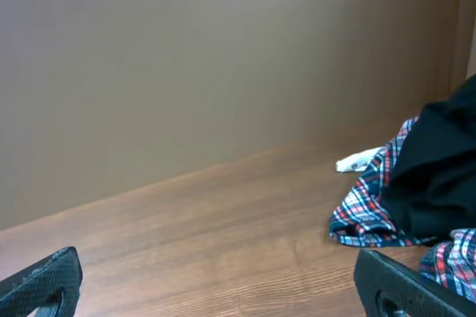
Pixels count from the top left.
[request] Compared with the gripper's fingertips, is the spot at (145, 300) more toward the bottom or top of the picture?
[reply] Bottom.
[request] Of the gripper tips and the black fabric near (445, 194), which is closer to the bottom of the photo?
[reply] The gripper tips.
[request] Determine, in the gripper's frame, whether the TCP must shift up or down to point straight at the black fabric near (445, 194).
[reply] Down.
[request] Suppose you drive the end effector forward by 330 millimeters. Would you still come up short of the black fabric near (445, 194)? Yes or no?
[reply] No.
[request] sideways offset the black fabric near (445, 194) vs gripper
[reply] 224 millimeters to the right.
